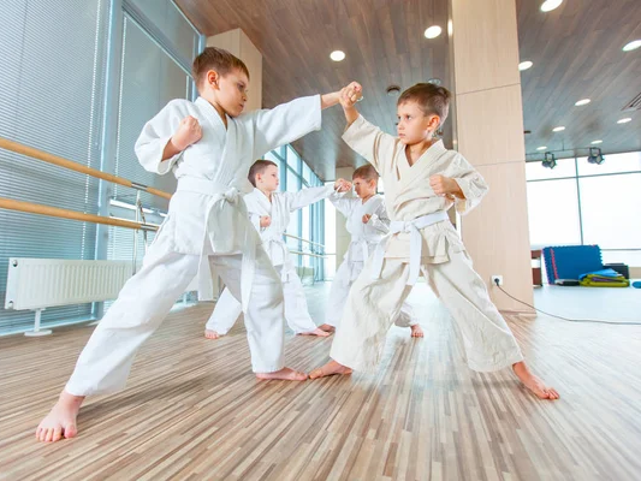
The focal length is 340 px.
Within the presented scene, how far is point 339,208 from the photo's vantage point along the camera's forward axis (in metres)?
2.24

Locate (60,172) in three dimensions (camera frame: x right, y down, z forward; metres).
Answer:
(-1.76, -0.46, 2.29)

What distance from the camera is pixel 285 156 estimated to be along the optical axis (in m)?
7.05

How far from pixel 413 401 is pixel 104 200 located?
2656 mm

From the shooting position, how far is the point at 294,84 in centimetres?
498

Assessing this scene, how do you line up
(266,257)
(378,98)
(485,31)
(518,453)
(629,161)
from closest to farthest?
(518,453) < (266,257) < (485,31) < (378,98) < (629,161)

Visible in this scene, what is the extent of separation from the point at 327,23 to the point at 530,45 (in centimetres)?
259

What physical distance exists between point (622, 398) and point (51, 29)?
342cm

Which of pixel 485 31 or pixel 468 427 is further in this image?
pixel 485 31

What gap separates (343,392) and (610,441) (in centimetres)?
60

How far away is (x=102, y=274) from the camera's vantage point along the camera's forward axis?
2337 mm

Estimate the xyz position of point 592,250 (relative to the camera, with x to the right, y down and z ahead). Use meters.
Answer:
(5.36, 0.20, 6.74)

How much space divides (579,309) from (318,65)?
13.2 feet

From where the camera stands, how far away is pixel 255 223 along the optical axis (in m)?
1.88

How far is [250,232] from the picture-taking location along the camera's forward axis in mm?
1067

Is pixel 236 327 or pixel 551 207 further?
pixel 551 207

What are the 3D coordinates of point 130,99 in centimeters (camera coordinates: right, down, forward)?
(-161, -119, 286)

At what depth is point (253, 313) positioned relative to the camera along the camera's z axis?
1.08 metres

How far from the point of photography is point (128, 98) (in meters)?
2.83

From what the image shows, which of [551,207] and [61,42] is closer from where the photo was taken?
[61,42]

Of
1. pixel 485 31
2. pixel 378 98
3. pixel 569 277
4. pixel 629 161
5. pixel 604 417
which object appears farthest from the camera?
pixel 629 161

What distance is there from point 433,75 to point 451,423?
5073 millimetres

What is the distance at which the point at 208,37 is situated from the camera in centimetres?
384
